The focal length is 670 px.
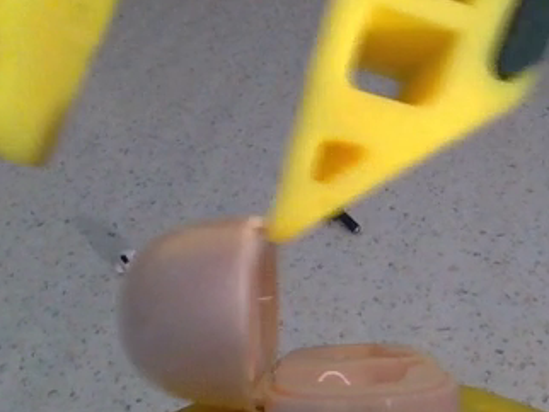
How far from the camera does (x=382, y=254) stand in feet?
1.231

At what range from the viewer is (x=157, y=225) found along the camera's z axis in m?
0.427

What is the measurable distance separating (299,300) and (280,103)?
19.6 centimetres

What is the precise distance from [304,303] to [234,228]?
292 mm

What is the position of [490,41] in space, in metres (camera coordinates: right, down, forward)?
(0.024, -0.018, 0.071)

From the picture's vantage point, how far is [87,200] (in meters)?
0.458

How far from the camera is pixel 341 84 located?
0.074 metres

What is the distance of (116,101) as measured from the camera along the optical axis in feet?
1.796

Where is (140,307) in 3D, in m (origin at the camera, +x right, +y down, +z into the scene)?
(-0.014, 0.011, 0.072)

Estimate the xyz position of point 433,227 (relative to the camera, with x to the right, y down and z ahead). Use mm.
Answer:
(94, 13, 384)

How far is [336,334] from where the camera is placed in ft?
1.119

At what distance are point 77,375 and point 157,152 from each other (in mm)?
183

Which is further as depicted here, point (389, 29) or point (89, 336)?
point (89, 336)

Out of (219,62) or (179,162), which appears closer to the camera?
(179,162)

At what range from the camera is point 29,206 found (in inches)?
18.26

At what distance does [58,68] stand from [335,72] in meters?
0.035

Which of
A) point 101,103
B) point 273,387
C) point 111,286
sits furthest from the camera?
point 101,103

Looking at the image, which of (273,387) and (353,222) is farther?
(353,222)

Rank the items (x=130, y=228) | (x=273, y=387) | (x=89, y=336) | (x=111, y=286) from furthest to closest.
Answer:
(x=130, y=228), (x=111, y=286), (x=89, y=336), (x=273, y=387)

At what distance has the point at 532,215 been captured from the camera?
1.235 ft

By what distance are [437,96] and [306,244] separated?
0.320 meters

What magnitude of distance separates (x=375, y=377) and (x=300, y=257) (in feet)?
1.045

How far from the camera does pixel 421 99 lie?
0.251 ft
